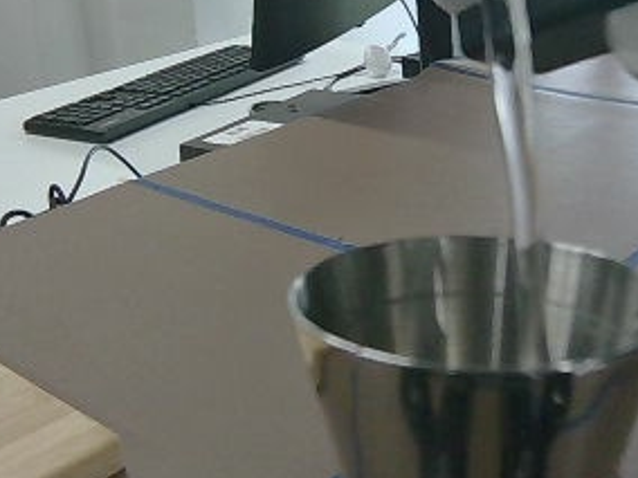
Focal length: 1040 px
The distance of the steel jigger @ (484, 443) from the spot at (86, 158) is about 116.1 cm.
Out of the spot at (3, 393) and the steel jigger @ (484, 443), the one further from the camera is the spot at (3, 393).
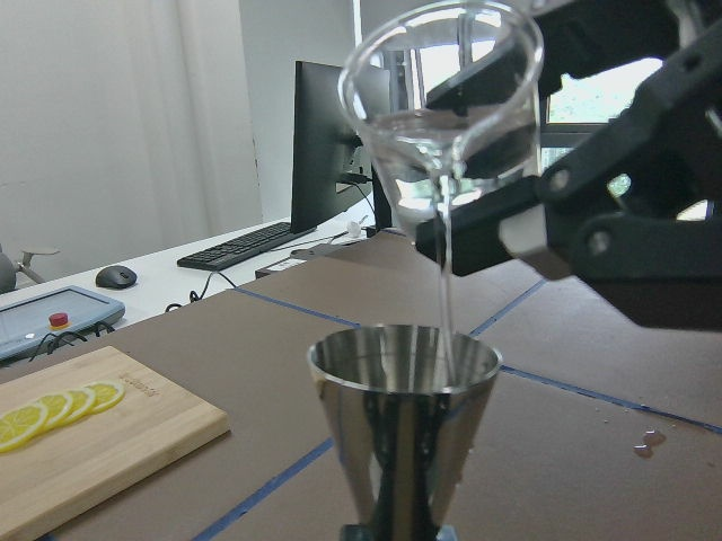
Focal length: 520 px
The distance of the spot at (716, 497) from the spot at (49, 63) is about 273.7 cm.
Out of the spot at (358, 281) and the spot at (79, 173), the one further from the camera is the spot at (79, 173).
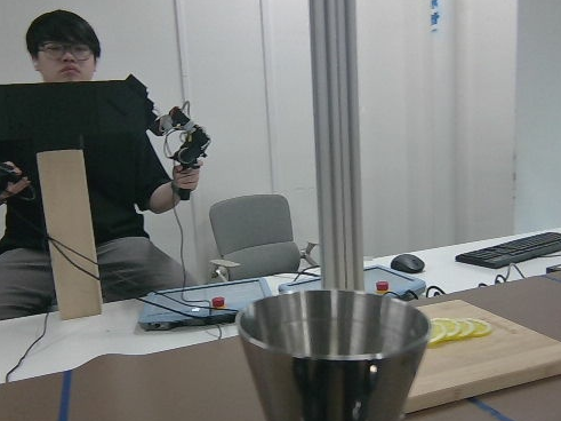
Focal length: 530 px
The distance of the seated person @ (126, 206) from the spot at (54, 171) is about 48.2 cm.
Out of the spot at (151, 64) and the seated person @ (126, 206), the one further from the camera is the spot at (151, 64).
